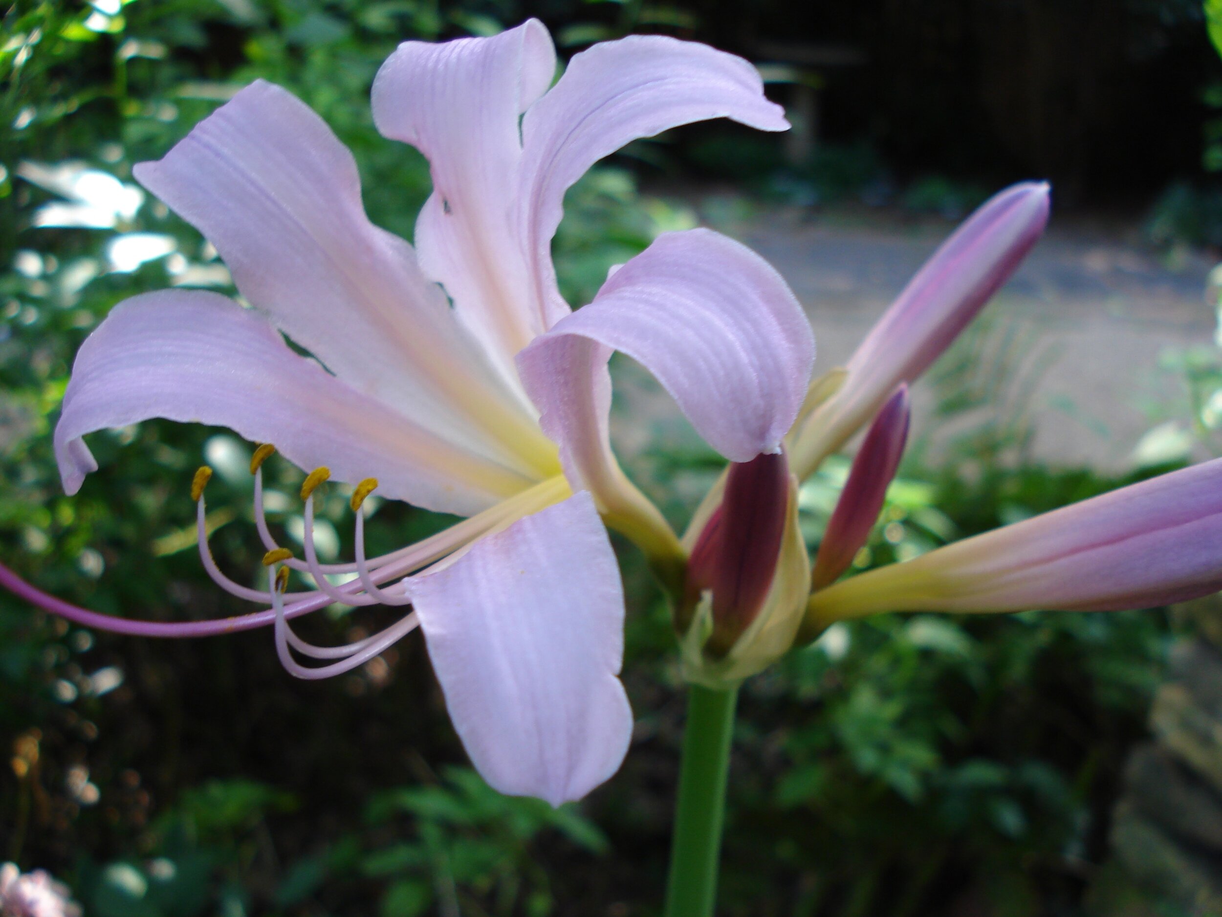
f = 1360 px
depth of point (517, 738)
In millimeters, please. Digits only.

117

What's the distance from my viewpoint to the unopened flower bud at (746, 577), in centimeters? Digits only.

14.9

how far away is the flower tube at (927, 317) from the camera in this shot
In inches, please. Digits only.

6.6

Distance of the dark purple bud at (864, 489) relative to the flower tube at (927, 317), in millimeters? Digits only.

25

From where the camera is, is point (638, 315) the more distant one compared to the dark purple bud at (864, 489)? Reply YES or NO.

NO

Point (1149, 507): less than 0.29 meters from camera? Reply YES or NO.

YES

